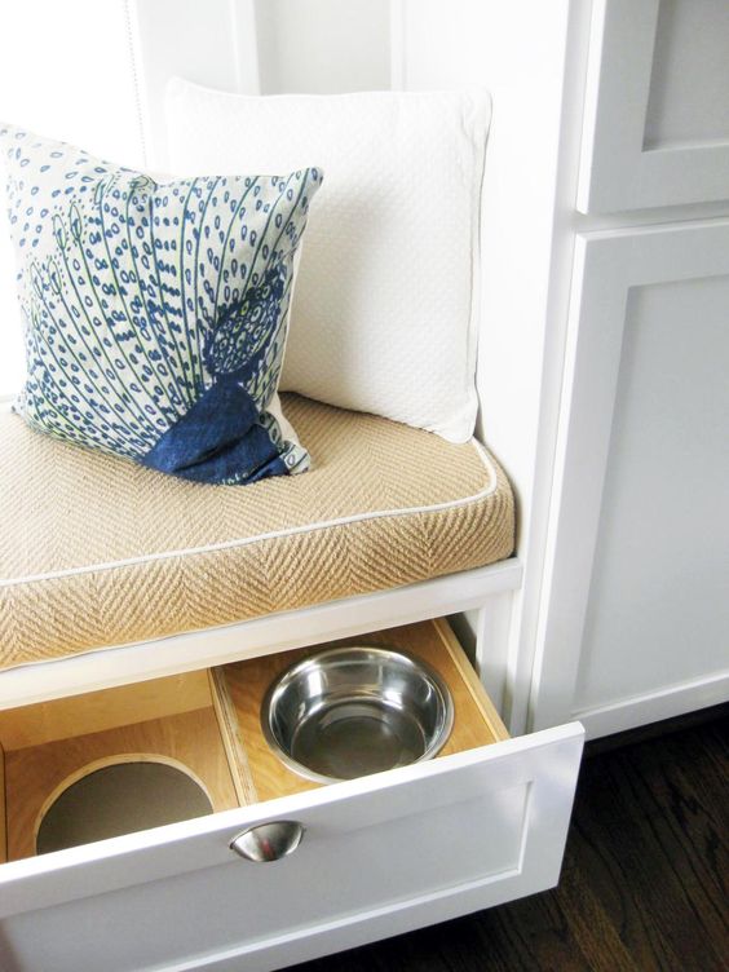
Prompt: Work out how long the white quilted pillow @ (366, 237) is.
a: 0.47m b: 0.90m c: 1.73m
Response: a

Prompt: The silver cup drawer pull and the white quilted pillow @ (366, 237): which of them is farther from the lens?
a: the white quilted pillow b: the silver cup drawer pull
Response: a

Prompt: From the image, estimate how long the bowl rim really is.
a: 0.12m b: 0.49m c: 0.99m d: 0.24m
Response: d

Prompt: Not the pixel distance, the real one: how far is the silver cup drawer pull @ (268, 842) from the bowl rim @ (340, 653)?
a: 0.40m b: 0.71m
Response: a

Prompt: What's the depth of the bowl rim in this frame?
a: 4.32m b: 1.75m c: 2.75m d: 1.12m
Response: b

